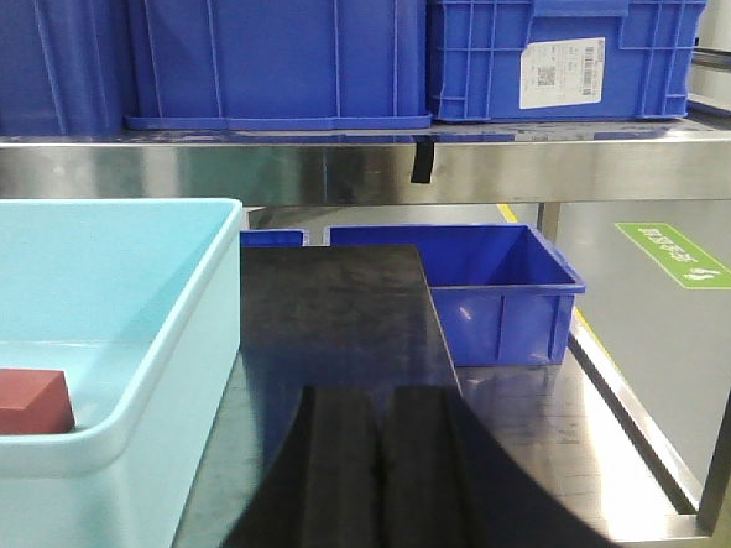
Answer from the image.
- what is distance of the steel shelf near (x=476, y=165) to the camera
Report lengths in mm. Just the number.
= 558
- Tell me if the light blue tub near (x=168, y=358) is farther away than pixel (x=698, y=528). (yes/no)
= no
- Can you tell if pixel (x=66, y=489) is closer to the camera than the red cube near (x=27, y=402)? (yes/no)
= yes
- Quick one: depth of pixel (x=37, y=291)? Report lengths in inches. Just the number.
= 16.0
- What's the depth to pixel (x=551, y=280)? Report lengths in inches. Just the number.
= 41.3
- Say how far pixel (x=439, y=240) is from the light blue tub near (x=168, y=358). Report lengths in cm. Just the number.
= 99.7
